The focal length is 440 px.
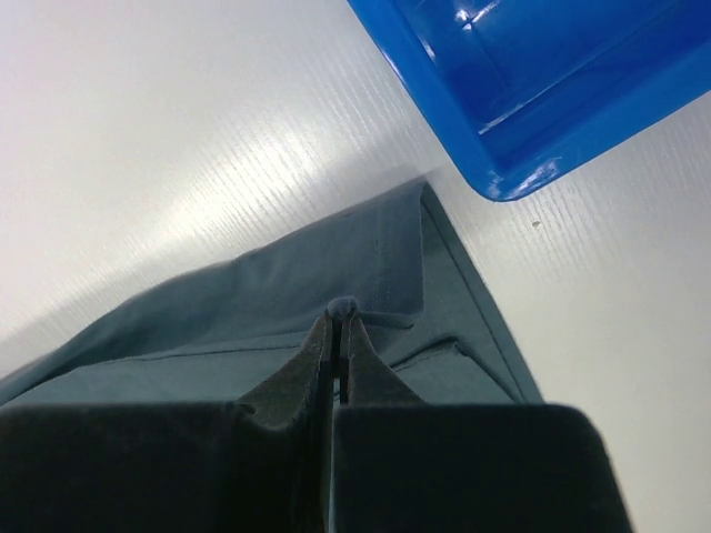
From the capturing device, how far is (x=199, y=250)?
26.0cm

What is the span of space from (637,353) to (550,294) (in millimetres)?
63

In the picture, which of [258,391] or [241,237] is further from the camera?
[241,237]

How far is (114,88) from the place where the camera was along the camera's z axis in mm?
229

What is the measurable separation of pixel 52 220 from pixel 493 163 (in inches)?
10.49

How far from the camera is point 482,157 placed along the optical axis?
13.6cm

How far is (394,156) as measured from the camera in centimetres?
22.1

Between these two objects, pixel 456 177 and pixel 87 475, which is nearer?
pixel 87 475

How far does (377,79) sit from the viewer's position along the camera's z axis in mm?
209

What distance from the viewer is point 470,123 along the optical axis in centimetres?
13.6

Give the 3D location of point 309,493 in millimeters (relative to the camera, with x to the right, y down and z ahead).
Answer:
(-7, 32, 62)

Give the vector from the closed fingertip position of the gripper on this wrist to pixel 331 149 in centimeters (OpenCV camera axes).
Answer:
(-0.8, -8.1, 7.6)

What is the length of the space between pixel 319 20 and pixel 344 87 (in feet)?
0.103

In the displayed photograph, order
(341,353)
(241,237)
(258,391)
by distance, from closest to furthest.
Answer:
1. (258,391)
2. (341,353)
3. (241,237)

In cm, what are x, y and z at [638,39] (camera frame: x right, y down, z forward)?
(11.2, -9.2, 17.3)

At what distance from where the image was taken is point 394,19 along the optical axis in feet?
0.421

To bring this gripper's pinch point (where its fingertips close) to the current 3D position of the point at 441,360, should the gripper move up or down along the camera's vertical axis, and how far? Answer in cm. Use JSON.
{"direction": "down", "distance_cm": 3.4}

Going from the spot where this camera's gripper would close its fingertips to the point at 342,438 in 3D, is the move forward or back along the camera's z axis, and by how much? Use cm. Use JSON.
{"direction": "back", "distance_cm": 11.7}

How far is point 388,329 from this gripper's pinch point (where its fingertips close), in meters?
0.052

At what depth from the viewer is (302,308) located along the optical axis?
24.4cm

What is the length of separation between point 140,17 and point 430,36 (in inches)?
5.64

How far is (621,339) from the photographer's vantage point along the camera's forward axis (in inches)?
9.54

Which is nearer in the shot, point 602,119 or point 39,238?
point 602,119

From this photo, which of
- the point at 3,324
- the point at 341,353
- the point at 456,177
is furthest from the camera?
the point at 3,324

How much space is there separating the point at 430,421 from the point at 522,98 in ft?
0.650

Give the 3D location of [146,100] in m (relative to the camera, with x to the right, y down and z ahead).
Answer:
(-0.113, -0.089, 0.229)

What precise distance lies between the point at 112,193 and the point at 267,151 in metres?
0.100
